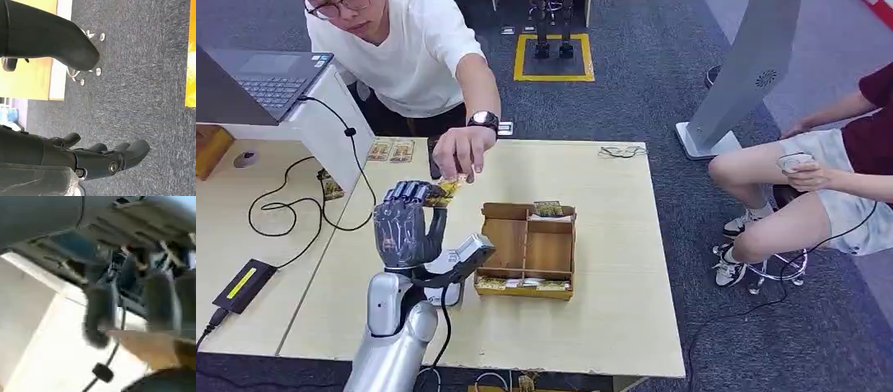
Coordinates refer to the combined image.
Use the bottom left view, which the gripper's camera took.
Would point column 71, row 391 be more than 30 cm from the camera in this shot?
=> yes
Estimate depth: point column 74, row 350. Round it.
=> approximately 59 cm
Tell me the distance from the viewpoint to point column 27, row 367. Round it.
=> approximately 56 cm
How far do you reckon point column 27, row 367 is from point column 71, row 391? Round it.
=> approximately 8 cm
